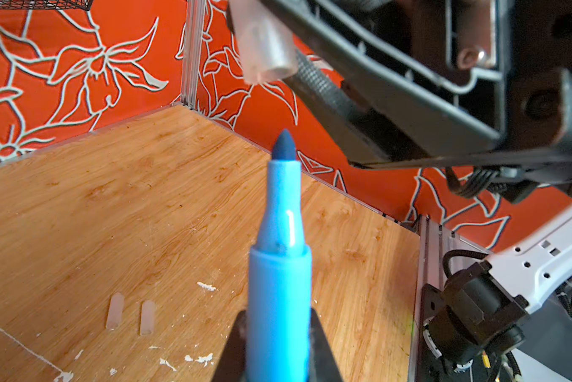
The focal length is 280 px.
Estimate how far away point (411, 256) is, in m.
0.571
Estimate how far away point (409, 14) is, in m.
0.101
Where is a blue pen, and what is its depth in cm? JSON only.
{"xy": [278, 310], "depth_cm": 6.1}
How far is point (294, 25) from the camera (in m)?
0.072
